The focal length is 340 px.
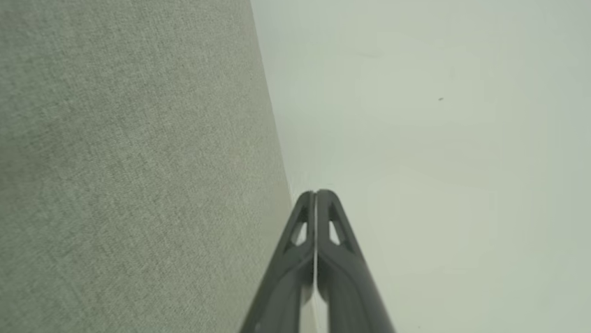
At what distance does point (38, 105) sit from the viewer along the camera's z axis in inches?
5.91

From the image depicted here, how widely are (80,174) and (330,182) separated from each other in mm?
475

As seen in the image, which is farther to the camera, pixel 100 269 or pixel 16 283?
pixel 100 269

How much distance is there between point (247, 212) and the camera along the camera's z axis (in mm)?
364

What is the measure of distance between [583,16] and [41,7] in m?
0.59

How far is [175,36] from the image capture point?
10.59 inches

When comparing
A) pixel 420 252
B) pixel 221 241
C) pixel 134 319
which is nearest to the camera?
pixel 134 319

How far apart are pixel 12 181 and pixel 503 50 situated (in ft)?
1.87

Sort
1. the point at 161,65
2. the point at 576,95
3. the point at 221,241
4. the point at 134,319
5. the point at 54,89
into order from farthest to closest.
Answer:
the point at 576,95 > the point at 221,241 > the point at 161,65 > the point at 134,319 > the point at 54,89

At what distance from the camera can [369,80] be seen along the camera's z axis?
0.55 metres

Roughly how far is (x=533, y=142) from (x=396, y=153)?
0.21m

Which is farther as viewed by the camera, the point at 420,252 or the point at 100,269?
the point at 420,252

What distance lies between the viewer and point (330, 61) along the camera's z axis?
0.55 metres

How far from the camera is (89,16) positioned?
0.18 meters

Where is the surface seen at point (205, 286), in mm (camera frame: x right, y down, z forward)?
(-69, 92, 256)

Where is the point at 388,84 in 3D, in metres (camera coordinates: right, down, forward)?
(0.150, -0.132, 0.550)

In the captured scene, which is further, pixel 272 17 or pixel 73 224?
pixel 272 17

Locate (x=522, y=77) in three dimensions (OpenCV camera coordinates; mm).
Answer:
(337, -133, 490)

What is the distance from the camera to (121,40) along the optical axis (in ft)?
0.68

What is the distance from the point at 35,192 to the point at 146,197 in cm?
6.6

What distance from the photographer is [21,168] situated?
140 mm

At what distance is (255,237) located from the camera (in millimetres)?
372

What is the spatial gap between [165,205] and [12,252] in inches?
3.79
